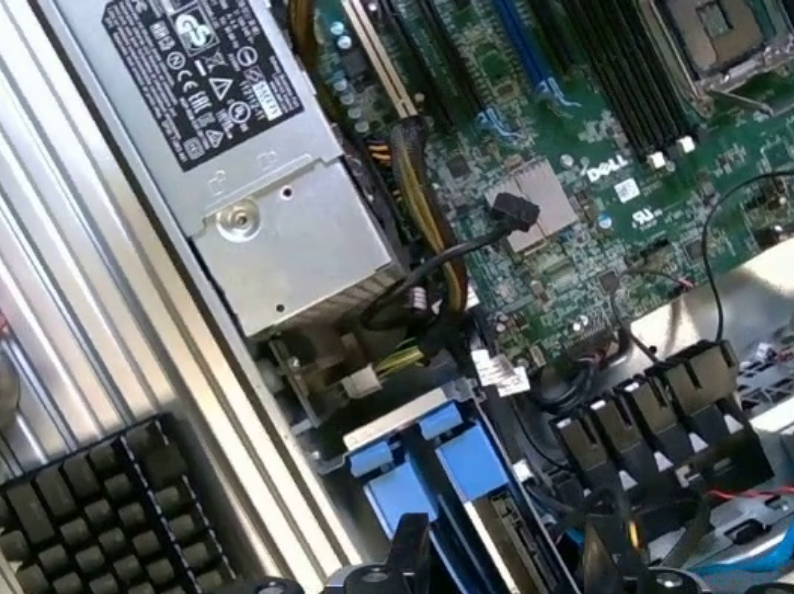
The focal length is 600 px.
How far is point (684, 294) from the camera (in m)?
0.390
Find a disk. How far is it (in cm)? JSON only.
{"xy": [512, 548], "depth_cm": 24.9}
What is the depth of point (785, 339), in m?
0.381
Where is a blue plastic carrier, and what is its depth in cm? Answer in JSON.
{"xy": [471, 469], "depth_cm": 24.1}
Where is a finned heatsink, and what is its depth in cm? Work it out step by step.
Location: (103, 528)
Endpoints: (25, 589), (197, 498)
Size in pixels = √((197 - 25)² + (589 - 498)²) = 195 px
Real size ≈ 11.8 cm
Depth = focal length · real size / size in pixels = 600 · 11.8 / 195 = 36.3 cm
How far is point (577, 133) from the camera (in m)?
0.370
